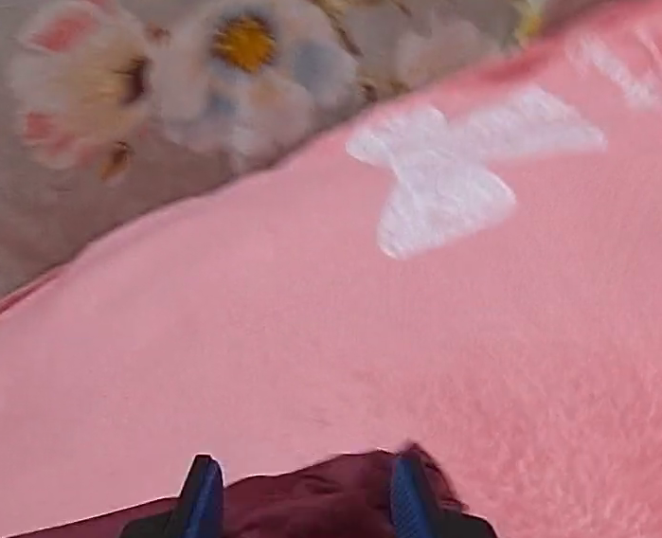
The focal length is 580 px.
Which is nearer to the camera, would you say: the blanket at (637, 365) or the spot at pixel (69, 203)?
That would be the blanket at (637, 365).
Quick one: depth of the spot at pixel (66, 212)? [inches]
Roughly 25 in.
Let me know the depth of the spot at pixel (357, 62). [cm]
Depth: 62 cm.
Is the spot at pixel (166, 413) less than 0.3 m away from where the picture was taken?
no
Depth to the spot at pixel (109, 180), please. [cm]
The spot at pixel (109, 180) sits about 63 cm away.
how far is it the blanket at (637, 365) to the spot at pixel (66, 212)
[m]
It comes to 0.61 m.
